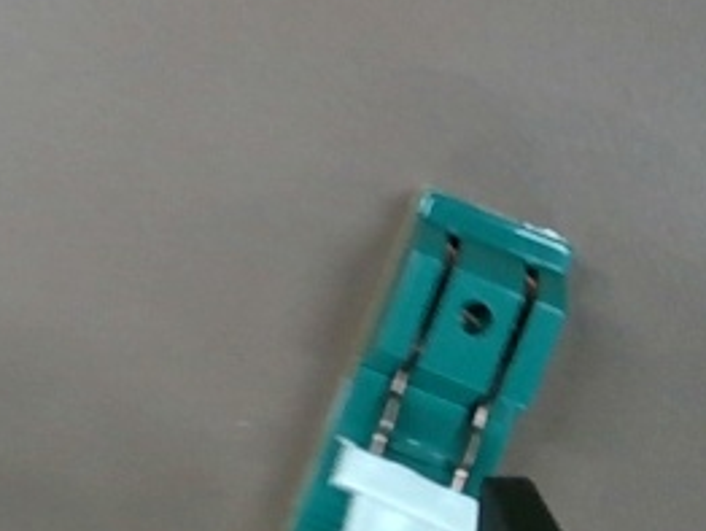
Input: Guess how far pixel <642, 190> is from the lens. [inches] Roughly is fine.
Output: 12 in
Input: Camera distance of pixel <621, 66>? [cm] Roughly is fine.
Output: 32 cm
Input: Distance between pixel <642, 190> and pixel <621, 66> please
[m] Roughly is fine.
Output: 0.04 m
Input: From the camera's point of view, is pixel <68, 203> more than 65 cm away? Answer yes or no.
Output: no
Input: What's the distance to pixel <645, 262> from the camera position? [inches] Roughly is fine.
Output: 12 in
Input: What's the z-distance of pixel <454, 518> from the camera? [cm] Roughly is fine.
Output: 27 cm
